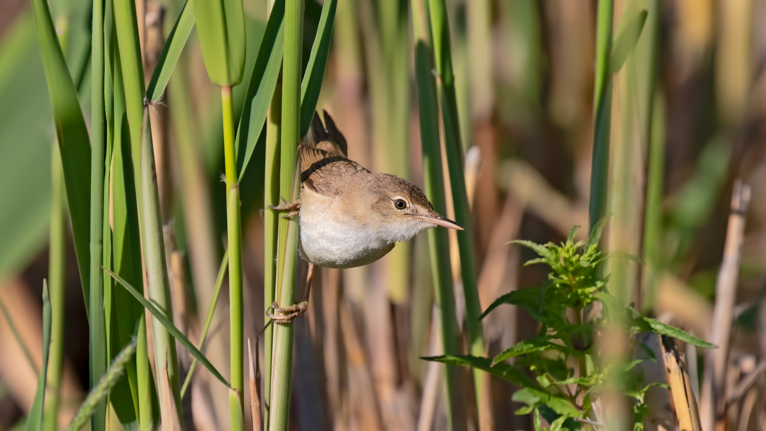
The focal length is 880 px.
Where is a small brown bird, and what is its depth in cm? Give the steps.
Pixel: (353, 206)
Endpoints: (301, 171), (462, 229)
Size in pixels = sqrt((462 - 301)^2 + (229 - 171)^2) = 171 px
Actual size: about 6.8 cm
Distance = focal length * actual size / size in pixels = 880 * 6.8 / 171 = 35.0 cm
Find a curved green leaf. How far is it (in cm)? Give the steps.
Pixel: (512, 378)
Endpoints: (421, 358), (581, 412)
Size in pixels = sqrt((581 - 421)^2 + (412 - 358)^2) = 169 px
Actual size: about 5.5 cm
Distance = focal length * actual size / size in pixels = 880 * 5.5 / 169 = 28.6 cm
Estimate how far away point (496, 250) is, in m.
0.44
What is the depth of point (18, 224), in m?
0.35
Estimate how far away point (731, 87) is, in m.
0.46
